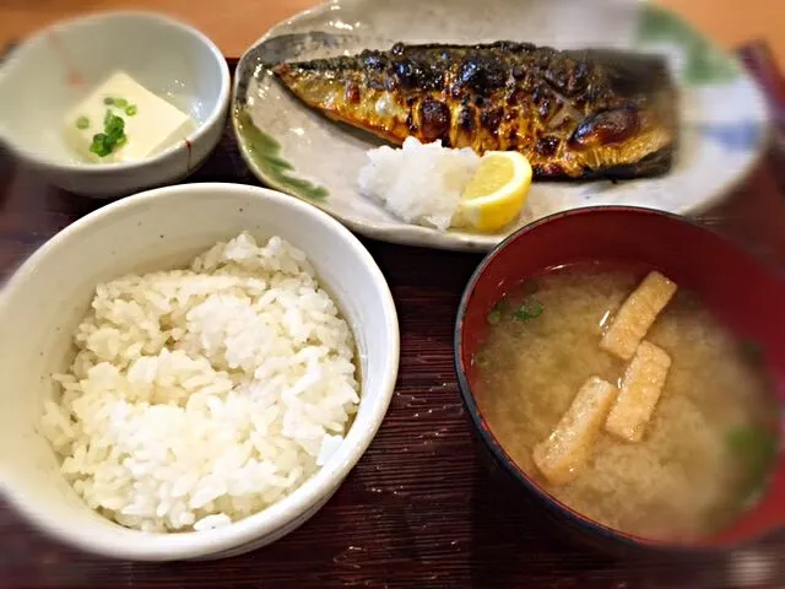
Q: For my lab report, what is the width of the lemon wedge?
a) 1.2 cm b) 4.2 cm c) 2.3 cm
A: c
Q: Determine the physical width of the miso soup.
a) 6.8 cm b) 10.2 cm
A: b
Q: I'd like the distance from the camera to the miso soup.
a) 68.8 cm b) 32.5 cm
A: b
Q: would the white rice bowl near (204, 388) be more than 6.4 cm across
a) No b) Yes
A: b
